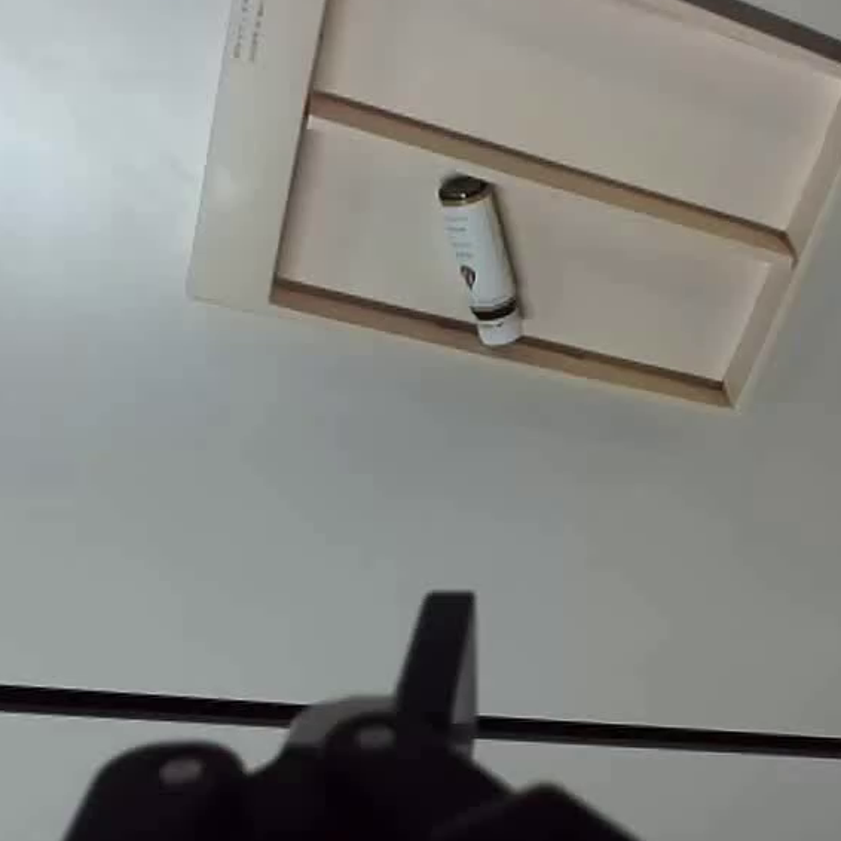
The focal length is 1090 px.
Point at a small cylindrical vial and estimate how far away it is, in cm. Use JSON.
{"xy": [474, 229], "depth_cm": 35.8}
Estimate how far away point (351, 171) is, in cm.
35.0
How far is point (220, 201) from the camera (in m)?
0.345
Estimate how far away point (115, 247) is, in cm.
35.2
